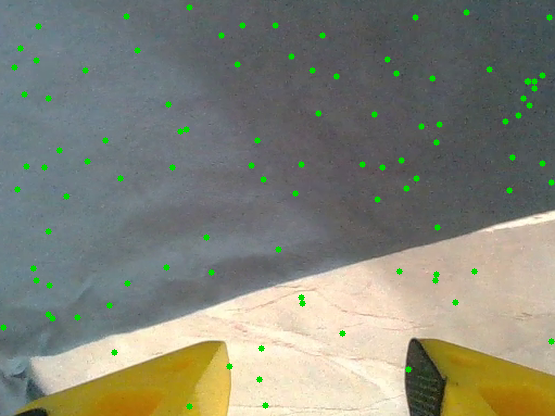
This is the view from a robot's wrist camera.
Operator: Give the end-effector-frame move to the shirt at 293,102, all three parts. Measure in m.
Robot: 0.008 m left, 0.039 m up, 0.073 m forward
